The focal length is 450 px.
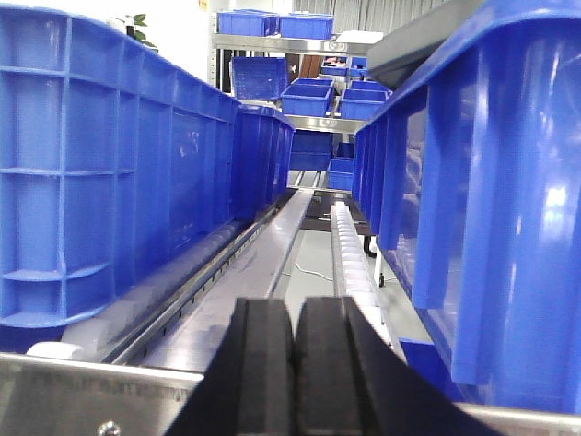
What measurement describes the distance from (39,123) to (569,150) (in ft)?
0.79

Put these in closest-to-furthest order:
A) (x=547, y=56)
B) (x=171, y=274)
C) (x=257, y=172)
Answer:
(x=547, y=56) < (x=171, y=274) < (x=257, y=172)

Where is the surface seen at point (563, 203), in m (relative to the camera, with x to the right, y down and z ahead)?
(0.099, -0.005, 0.167)

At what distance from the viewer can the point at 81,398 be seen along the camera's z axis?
0.686ft

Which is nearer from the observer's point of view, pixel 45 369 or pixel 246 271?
pixel 45 369

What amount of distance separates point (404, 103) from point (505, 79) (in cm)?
20.0

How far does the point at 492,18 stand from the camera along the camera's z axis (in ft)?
0.53

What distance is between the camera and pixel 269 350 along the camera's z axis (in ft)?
0.29

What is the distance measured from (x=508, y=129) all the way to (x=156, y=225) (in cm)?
27.7

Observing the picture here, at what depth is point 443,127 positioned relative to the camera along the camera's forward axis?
24.3 cm

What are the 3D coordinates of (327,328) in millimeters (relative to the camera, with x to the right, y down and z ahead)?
(8, 23, 97)

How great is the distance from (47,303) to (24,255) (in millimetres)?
29

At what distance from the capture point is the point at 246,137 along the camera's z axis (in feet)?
2.29

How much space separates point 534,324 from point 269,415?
0.15 metres

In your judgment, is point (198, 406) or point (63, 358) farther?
point (63, 358)

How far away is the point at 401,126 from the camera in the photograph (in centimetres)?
39.5

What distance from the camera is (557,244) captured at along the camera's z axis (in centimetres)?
17.1

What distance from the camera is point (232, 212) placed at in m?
0.66

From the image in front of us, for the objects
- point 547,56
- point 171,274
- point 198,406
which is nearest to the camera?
point 198,406

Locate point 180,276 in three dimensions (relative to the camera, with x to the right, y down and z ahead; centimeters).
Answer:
(-9.4, 5.0, 39.0)

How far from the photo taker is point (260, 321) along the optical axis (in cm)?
10.0

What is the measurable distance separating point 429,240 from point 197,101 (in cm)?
26.4

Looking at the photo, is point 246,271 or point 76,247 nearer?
point 76,247
